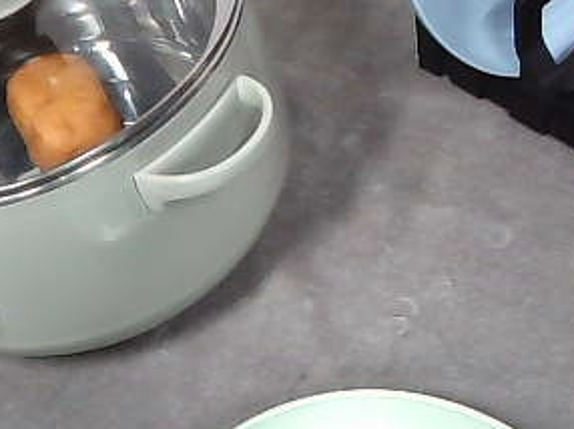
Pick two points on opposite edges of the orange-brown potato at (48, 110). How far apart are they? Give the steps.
Real size ≈ 5.1 cm
Opposite edges: (17, 126), (103, 83)
Apparent size = √((103 − 17)² + (126 − 83)²) = 96 px
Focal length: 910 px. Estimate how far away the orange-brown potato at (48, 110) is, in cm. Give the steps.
Distance from the camera = focal length × real size / apparent size = 910 × 5.1 / 96 = 48.3 cm
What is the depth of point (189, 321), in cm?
48.4
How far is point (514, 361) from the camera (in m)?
0.421
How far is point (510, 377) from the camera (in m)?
0.417
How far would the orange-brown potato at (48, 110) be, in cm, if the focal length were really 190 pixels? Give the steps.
Distance from the camera = focal length × real size / apparent size = 190 × 5.1 / 96 = 10.1 cm
